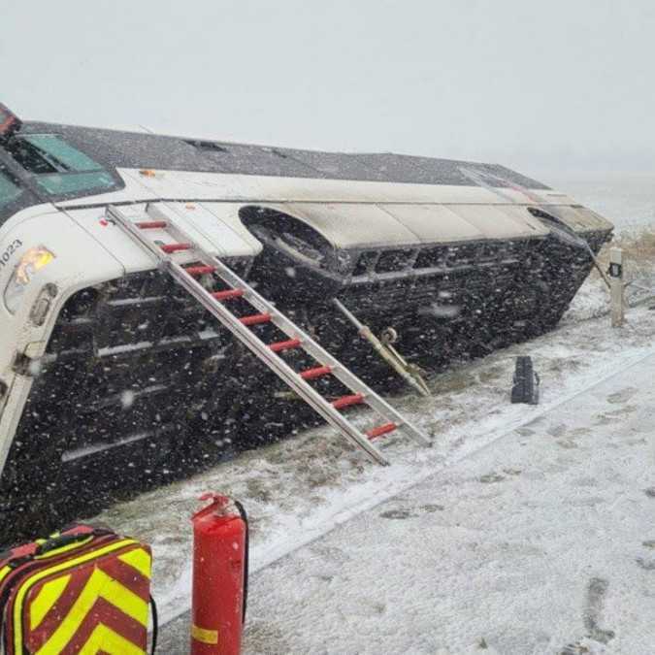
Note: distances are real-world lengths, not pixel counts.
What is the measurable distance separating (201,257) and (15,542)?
7.06ft

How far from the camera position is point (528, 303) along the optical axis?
8953 mm

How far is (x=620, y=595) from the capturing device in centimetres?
321

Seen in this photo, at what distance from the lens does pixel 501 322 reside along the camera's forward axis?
884 cm

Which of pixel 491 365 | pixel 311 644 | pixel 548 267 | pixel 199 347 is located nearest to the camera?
pixel 311 644

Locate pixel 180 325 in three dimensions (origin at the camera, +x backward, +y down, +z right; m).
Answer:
(-4.83, -0.01, -0.95)

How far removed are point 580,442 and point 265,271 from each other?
250 centimetres

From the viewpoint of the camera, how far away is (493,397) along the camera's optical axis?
247 inches

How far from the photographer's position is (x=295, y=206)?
599 centimetres

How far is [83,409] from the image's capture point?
180 inches

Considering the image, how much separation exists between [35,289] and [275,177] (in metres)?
2.96

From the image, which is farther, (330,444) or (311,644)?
(330,444)

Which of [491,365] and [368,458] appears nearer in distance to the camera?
[368,458]

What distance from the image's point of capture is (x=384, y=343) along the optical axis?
21.1ft

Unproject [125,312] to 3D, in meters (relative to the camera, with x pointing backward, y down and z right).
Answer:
(-4.42, -0.09, -1.19)

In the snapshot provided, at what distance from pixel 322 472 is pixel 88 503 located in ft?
5.22

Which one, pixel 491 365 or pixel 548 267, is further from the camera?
pixel 548 267

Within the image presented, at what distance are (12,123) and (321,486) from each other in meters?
3.25

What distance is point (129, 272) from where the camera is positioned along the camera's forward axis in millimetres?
4285

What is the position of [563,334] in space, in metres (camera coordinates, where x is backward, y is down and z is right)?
(-8.83, 0.08, 2.78)

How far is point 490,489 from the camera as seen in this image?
4.32 m

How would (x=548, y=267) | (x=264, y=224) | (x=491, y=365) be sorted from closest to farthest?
(x=264, y=224)
(x=491, y=365)
(x=548, y=267)

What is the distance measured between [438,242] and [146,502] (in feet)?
10.8
